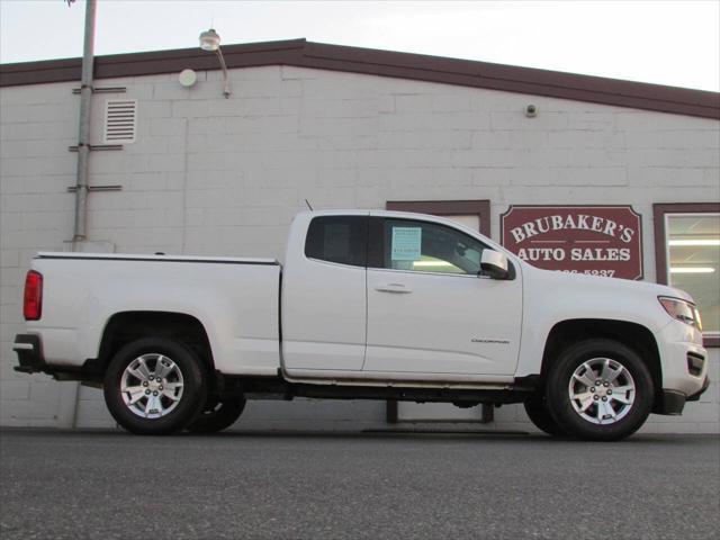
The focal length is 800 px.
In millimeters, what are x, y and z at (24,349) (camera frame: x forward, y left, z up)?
(6637, 2797, -661)

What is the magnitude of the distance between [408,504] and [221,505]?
784 millimetres

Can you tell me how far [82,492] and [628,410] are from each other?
14.7 ft

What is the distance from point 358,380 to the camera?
6.71 metres

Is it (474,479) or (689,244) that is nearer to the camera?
(474,479)

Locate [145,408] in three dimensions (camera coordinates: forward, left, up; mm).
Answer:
(6543, 1760, -1141)

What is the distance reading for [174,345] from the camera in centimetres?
661

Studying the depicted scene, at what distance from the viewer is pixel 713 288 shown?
1062 centimetres

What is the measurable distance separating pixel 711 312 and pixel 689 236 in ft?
3.40

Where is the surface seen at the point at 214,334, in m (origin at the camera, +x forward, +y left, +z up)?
(6.65, 1.22, -0.54)

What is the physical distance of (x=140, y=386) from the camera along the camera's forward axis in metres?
6.59

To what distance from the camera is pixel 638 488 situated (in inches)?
150

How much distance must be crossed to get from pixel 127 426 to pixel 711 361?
7.27m

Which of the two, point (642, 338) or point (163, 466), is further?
point (642, 338)

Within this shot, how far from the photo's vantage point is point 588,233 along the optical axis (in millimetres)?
10438

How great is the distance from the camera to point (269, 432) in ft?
27.7

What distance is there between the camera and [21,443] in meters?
5.85

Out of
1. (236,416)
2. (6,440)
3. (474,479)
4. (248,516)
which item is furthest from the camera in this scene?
(236,416)

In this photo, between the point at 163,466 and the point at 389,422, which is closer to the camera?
the point at 163,466

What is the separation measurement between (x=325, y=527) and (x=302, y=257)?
406 cm

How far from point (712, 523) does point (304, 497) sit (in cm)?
166

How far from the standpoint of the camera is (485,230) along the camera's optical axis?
10.5 meters

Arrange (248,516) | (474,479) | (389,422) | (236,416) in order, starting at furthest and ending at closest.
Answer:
(389,422)
(236,416)
(474,479)
(248,516)
